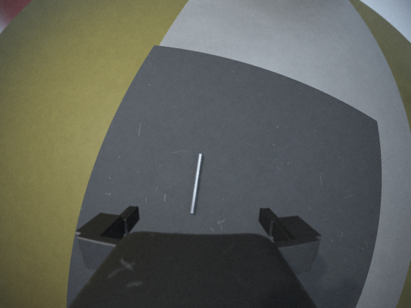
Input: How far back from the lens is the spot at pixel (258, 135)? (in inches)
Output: 7.5
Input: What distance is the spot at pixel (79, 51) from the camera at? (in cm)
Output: 98.6
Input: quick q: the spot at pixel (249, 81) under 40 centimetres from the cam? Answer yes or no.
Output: yes
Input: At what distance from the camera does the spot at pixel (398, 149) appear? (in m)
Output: 0.201
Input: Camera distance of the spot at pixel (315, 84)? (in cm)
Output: 21.8
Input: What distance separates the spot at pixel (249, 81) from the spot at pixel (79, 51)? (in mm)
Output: 1426
